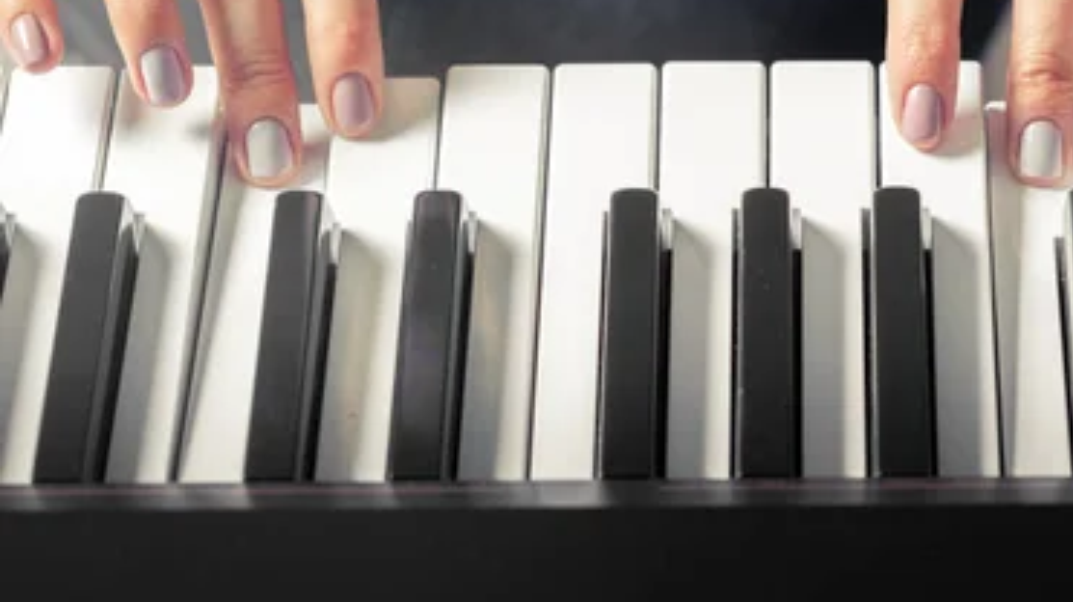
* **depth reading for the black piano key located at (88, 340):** 597 mm.
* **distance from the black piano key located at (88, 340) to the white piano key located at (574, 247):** 107 mm.
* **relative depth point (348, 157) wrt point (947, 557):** 85 mm.
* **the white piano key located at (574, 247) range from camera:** 624 mm.
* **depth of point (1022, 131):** 640 mm.
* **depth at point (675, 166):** 635 mm.
